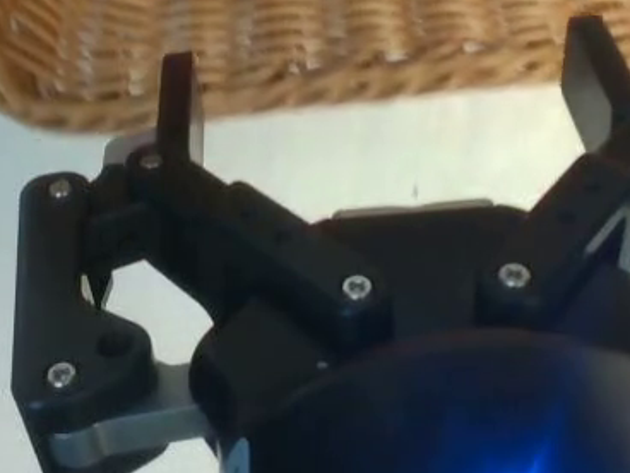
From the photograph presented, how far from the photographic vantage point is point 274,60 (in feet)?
1.050

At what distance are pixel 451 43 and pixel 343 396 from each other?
218mm

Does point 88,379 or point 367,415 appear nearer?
point 367,415

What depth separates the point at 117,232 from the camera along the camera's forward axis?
0.565 ft

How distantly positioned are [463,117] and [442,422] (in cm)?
30.4

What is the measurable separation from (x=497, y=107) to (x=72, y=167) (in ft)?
0.547

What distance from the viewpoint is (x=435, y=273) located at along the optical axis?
0.146 meters

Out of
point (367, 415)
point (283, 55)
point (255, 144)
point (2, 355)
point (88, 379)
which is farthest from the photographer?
point (2, 355)

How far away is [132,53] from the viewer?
0.325 m

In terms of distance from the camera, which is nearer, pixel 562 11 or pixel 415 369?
pixel 415 369

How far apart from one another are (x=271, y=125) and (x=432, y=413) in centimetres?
29.3

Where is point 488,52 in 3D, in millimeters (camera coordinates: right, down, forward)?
(53, -56, 320)

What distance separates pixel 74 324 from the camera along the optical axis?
0.486 ft

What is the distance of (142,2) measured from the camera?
0.332m

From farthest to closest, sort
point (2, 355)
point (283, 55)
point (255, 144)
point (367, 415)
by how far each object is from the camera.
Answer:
point (2, 355) > point (255, 144) > point (283, 55) > point (367, 415)

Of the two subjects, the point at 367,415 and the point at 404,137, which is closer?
the point at 367,415

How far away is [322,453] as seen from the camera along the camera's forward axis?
116 millimetres

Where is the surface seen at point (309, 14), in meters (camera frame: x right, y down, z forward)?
(-0.002, -0.070, 0.327)

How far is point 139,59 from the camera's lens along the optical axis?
0.324 meters

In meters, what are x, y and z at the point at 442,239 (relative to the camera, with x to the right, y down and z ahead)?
(0.018, 0.000, 0.153)

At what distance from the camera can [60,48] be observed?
0.320m

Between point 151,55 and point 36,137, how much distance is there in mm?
89
